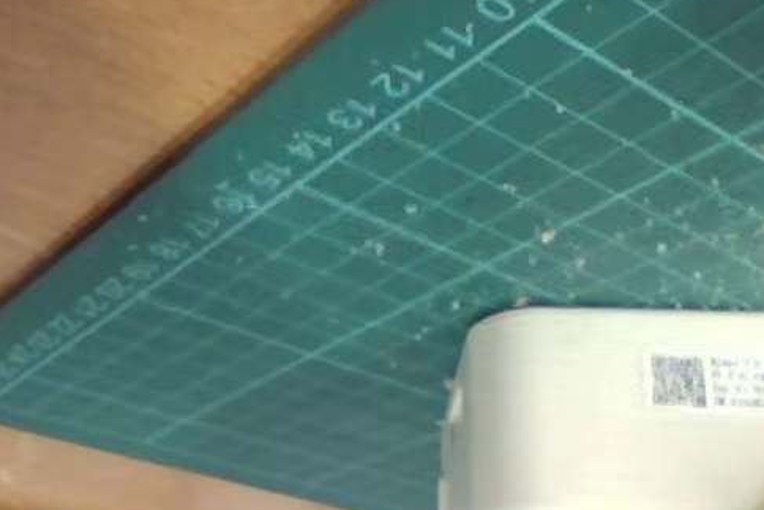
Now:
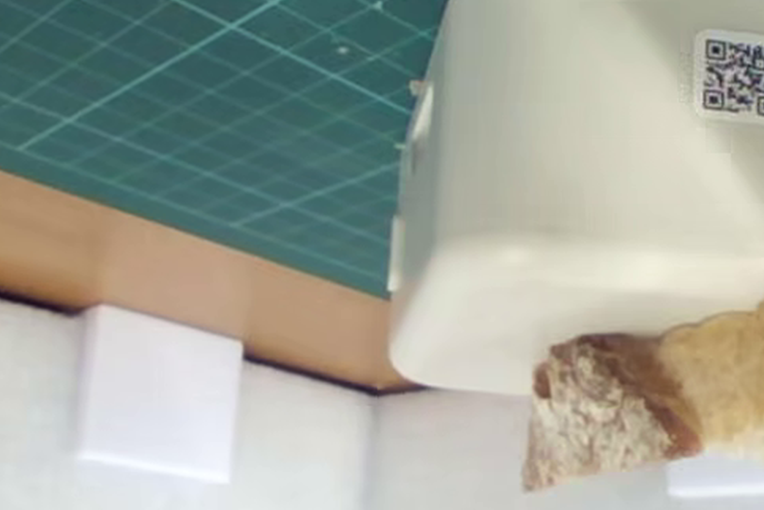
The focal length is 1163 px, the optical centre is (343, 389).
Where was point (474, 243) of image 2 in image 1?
[500, 509]
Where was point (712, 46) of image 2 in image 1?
[655, 360]
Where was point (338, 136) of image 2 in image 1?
[392, 418]
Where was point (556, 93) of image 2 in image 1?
[549, 400]
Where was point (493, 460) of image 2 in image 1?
out of view
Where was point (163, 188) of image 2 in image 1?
[254, 462]
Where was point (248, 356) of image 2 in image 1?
out of view
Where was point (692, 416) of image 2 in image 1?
out of view
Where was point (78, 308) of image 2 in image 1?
out of view
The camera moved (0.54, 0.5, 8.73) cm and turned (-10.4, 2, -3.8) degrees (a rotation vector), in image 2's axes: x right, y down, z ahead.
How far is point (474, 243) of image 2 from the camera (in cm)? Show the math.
In image 1: (500, 509)
Lens distortion: small
Corrected for the turn = (500, 509) rotated by (10.4, -2, 3.8) degrees = (457, 306)
Parallax in y = 306 - 243 = 63 px
Pixels from centre = 306 - 389 = -83 px
Depth = (focal length · move down - pixels from centre · move ahead) / parallax = (1163 · 0.5 - (-83) · 8.73) / 63 = (581.5 - (-724.59)) / 63 = 1306.09 / 63 = 20.7 cm
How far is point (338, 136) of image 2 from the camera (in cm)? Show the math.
In image 1: (392, 418)
Lens distortion: small
Corrected for the turn = (392, 418) rotated by (10.4, -2, 3.8) degrees = (357, 207)
Parallax in y = 207 - 136 = 71 px
Pixels from centre = 207 - 389 = -182 px
Depth = (focal length · move down - pixels from centre · move ahead) / parallax = (1163 · 0.5 - (-182) · 8.73) / 71 = (581.5 - (-1588.86)) / 71 = 2170.36 / 71 = 30.6 cm
